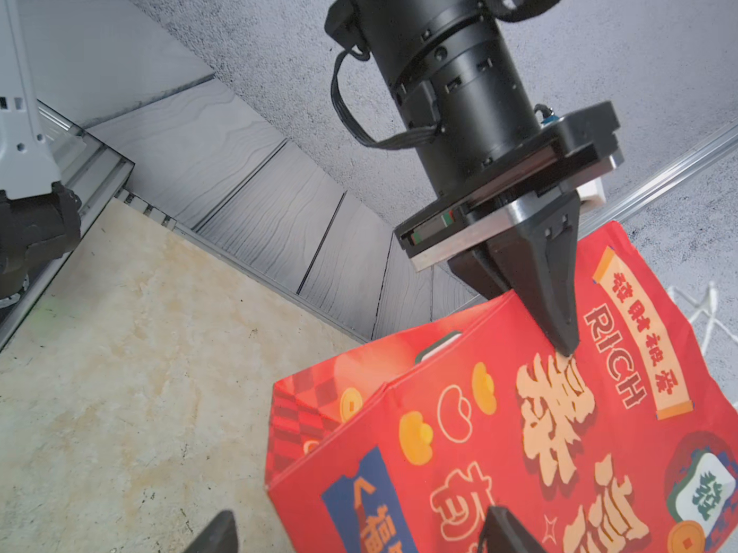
How long is a straight line from the fingertips to the red paper bag at (551, 471)?
~10.4 cm.
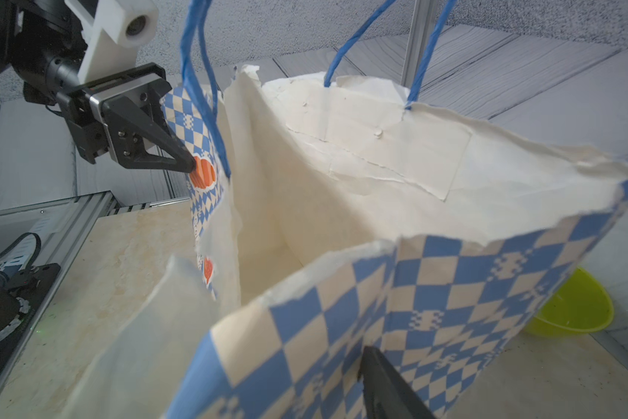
How long is a straight line from the fingertips to the paper bag at (359, 157)?
~14.1 cm.
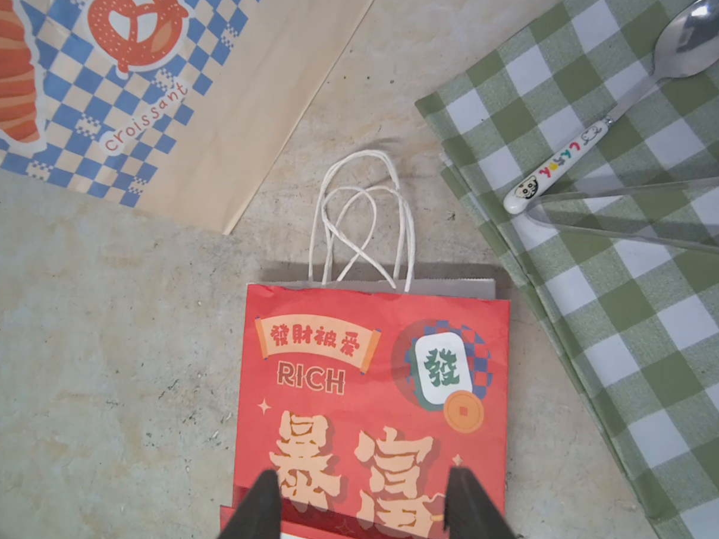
How long is a straight line from the fingertips to the spoon at (693, 38)?
~30.4 cm.
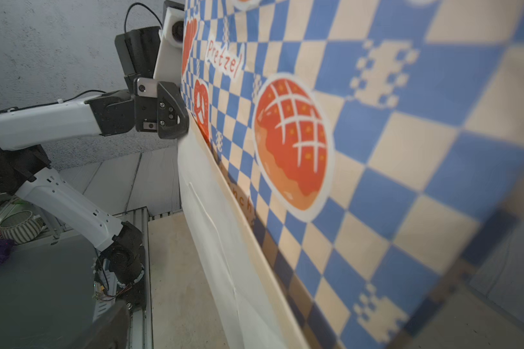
How long is a straight line from the fingertips to the bag at (329, 142)?
~7.4 cm.
